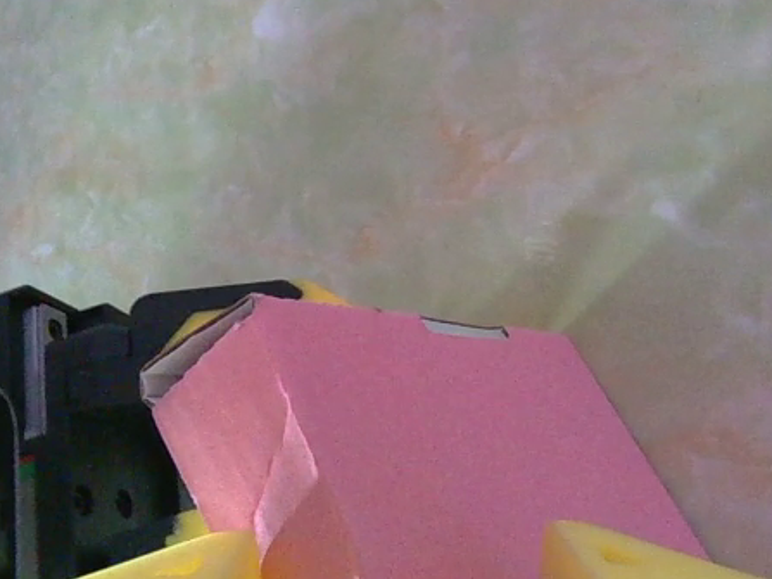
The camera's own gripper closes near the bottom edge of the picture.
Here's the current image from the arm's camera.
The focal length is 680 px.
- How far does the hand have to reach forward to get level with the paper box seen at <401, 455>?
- Ignoring sideways offset, the paper box seen at <401, 455> is ahead of the fingertips along the gripper's axis by 15 mm.
